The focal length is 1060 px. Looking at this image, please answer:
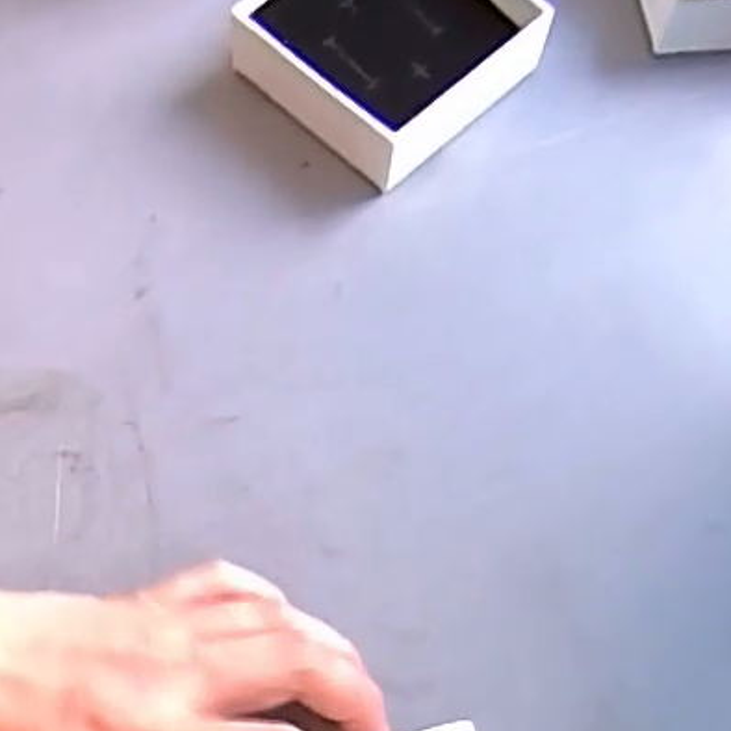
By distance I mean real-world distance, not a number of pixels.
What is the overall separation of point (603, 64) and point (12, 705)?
35.1 cm

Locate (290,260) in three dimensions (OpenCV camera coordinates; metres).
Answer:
(-0.029, -0.039, 0.407)

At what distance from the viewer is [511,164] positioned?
437 mm

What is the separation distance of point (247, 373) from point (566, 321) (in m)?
0.120

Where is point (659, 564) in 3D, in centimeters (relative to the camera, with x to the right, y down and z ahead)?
(9.8, 6.8, 36.5)

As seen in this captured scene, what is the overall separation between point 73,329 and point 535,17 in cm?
21.2

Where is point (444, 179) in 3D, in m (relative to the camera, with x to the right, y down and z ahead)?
(0.029, -0.072, 0.428)

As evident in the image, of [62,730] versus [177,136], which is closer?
[62,730]

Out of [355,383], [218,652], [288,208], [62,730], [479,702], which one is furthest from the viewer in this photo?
[288,208]

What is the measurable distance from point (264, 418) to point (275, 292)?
0.052 m

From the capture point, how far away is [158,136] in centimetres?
43.1

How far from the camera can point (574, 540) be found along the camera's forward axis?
1.195 feet

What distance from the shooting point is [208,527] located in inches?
13.86

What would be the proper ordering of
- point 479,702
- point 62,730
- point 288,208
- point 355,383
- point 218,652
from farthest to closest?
point 288,208
point 355,383
point 479,702
point 218,652
point 62,730

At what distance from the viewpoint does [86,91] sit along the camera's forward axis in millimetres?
439

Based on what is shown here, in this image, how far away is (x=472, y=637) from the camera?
0.344 meters

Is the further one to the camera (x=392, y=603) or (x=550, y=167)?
(x=550, y=167)

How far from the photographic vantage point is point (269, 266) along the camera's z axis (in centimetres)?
40.6

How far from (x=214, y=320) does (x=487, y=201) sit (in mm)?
117

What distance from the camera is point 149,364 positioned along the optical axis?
0.381 m

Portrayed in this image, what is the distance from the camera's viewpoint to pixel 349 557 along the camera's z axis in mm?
352

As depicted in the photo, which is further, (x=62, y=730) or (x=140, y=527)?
(x=140, y=527)

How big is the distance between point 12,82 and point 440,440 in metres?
0.236
